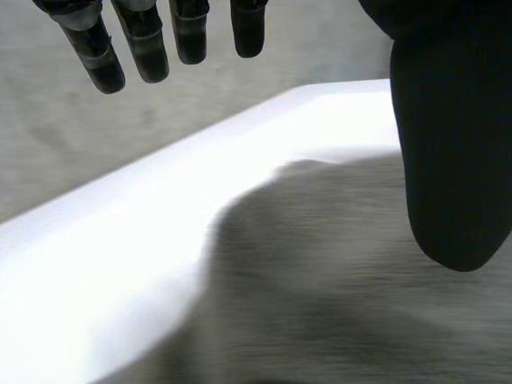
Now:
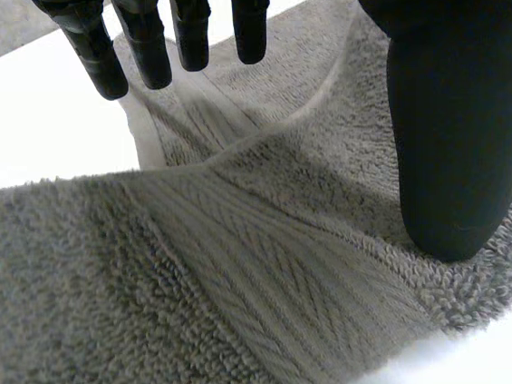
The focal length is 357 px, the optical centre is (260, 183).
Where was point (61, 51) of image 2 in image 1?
out of view
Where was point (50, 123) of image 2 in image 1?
out of view
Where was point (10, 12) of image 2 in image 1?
out of view
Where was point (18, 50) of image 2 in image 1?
out of view
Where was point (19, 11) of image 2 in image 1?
out of view
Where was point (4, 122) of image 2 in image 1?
out of view
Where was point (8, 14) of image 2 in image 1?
out of view
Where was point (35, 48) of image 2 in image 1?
out of view
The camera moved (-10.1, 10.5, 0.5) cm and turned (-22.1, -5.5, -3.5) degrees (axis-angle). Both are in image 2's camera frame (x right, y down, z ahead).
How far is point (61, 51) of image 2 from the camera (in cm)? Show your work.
Match in image 1: out of view, so can't triangulate
Depth by eye ≈ 47.6 cm
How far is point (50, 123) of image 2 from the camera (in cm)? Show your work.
Match in image 1: out of view, so can't triangulate
Depth by eye ≈ 36.2 cm
